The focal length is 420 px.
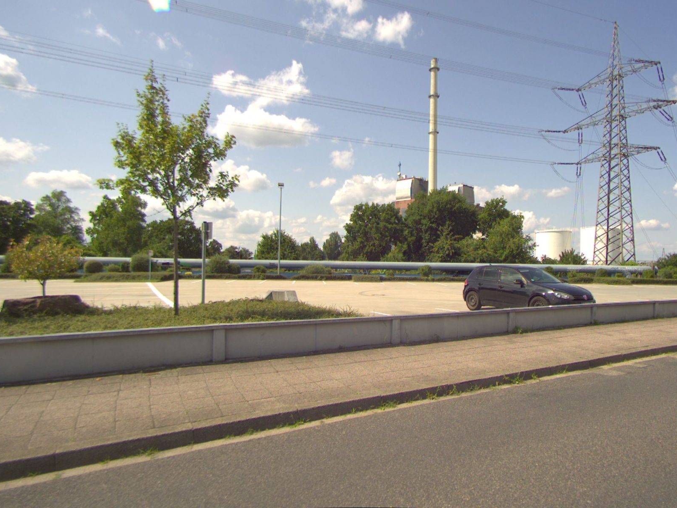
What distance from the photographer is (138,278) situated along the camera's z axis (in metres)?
23.8

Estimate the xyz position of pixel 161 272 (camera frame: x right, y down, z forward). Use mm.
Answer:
(-12137, 1256, 29581)

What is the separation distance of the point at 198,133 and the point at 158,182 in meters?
1.03

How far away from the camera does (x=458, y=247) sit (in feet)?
178

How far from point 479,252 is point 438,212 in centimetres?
2653

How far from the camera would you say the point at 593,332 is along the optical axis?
25.3 feet

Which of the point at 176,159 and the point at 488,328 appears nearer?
the point at 176,159

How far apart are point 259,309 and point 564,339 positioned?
17.2 feet

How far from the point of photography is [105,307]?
5775mm

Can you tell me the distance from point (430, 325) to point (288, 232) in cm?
6392

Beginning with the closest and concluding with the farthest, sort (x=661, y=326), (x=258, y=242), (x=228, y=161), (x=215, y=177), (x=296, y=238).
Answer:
(x=215, y=177), (x=228, y=161), (x=661, y=326), (x=258, y=242), (x=296, y=238)

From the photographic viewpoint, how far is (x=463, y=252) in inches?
2100

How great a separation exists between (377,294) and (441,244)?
133ft

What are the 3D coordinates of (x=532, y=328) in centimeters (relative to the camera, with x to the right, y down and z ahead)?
(385, 141, 801)

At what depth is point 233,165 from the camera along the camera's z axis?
25.9ft

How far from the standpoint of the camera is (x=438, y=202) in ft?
254

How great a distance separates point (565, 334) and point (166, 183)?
7.42m

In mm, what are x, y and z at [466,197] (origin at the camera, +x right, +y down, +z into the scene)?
(24484, -10255, 78335)

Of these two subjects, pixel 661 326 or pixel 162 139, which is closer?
pixel 162 139

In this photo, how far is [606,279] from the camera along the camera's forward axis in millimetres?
34838

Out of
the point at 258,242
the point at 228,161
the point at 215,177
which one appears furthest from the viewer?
the point at 258,242

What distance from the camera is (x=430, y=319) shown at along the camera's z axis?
25.4 ft
